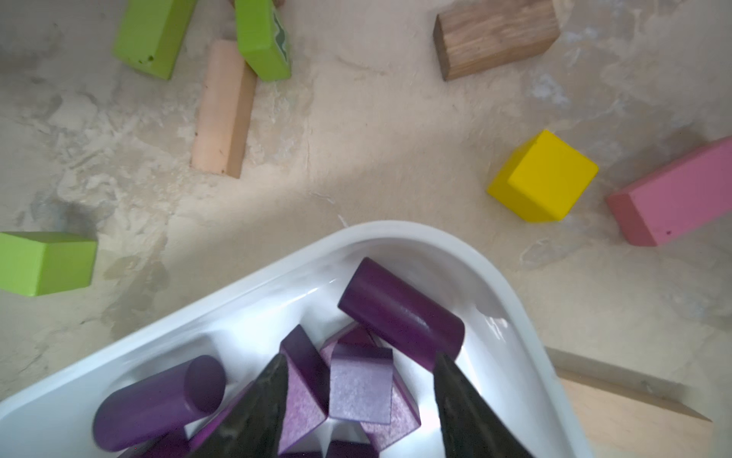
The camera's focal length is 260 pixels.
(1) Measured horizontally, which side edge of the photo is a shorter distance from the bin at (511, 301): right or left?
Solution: right
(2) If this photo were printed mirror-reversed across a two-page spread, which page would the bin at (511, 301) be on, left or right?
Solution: left
